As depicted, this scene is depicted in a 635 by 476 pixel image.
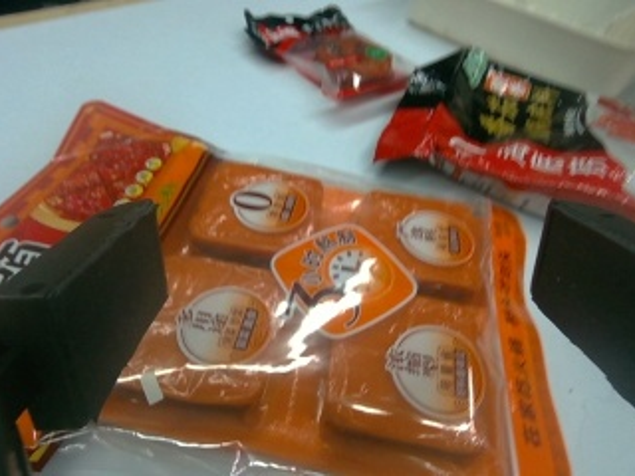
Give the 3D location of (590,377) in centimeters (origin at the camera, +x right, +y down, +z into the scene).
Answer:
(11.9, 6.1, 18.5)

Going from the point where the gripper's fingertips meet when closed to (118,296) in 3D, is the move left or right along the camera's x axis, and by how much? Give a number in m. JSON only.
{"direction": "left", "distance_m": 0.039}

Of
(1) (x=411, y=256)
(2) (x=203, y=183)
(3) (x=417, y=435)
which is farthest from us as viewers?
(2) (x=203, y=183)

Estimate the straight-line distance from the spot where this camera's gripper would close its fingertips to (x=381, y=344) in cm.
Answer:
7.0

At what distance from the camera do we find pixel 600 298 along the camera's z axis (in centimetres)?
7.6

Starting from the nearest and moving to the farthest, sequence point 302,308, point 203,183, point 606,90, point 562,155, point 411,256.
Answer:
point 302,308, point 411,256, point 203,183, point 562,155, point 606,90

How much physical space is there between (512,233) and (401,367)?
0.119m

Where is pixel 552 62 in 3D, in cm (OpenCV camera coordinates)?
(19.9, -14.8, 36.0)

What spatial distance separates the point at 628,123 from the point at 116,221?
12.65 inches

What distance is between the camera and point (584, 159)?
244mm

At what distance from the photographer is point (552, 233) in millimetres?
87

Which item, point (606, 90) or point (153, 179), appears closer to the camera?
point (153, 179)

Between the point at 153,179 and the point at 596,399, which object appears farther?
the point at 153,179

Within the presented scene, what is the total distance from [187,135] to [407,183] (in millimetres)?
136

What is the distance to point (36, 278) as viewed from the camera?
6.2cm

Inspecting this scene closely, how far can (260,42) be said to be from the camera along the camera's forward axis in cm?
34.6

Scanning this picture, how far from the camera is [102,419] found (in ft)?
0.475

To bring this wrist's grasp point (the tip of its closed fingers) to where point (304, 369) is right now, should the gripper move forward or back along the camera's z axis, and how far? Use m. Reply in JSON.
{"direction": "forward", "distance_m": 0.045}

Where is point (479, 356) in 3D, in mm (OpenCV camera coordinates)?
(61, 44, 161)

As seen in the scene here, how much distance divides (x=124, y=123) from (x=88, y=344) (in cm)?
21.9

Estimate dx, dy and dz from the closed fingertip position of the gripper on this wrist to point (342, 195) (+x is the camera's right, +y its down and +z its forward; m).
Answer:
(0.007, -0.017, 0.114)

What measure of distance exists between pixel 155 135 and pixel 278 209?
0.102 metres

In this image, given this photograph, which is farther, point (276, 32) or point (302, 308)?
point (276, 32)

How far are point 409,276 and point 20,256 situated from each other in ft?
0.548

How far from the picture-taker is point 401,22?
0.443m

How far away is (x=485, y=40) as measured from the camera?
1.289ft

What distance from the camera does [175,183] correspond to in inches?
8.67
